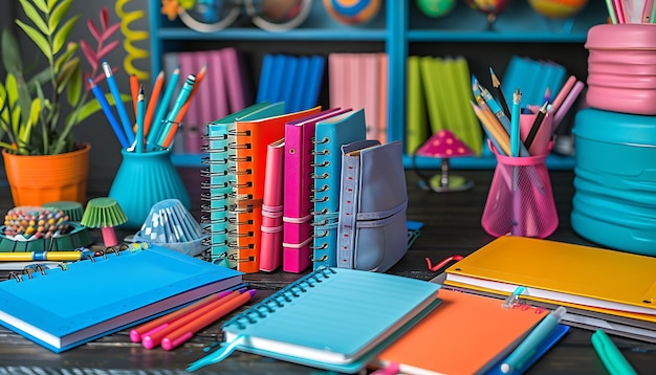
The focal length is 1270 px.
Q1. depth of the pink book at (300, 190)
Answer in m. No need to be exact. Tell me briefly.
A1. I'd estimate 1.6 metres.

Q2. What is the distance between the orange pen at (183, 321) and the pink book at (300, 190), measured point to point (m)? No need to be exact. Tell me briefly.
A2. The distance is about 0.3 metres.

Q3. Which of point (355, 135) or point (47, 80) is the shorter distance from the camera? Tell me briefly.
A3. Point (355, 135), by the look of it.

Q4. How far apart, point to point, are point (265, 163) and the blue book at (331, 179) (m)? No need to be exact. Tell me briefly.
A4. The distance is about 0.1 metres.

